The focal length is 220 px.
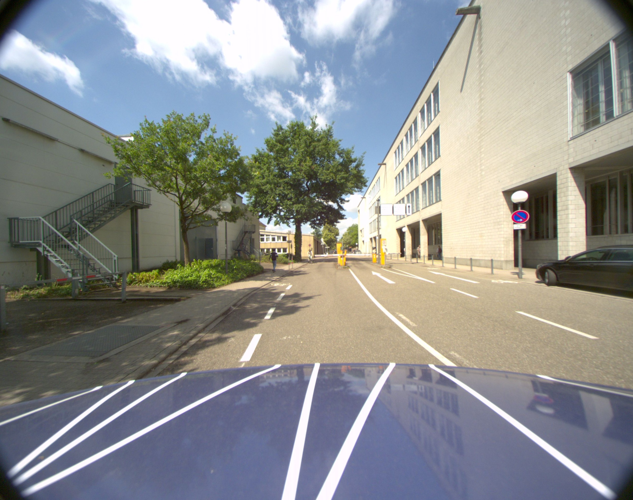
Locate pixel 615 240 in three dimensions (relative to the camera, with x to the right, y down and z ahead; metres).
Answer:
(13.63, -0.55, 10.17)

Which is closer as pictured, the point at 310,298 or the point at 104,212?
the point at 310,298

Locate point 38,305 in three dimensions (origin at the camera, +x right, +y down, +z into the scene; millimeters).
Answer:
(-8650, 1649, 6886)

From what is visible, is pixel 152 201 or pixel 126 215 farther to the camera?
pixel 152 201

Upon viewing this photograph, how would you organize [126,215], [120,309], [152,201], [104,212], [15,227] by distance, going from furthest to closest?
[152,201] > [126,215] > [104,212] > [15,227] > [120,309]

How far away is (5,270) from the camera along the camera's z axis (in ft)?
26.4

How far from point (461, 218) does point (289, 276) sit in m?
14.5

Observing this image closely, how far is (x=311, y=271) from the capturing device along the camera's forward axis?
17504 mm

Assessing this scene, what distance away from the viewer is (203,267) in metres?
13.2

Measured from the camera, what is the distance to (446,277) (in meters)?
12.3

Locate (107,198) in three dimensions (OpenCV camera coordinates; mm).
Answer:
(-11037, -2832, 11657)

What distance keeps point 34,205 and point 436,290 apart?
16.1 m

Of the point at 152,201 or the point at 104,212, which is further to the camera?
the point at 152,201

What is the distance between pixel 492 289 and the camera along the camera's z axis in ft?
28.6

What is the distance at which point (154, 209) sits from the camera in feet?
49.3

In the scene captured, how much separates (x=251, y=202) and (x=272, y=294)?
2056 cm

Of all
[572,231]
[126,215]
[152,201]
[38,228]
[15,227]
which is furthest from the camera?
[152,201]

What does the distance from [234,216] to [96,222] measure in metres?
6.47

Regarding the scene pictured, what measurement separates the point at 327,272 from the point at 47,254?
13.4m

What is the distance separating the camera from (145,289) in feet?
28.8

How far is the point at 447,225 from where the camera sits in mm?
20086

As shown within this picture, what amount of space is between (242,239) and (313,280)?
63.6ft

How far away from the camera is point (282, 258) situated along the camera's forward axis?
23297 millimetres
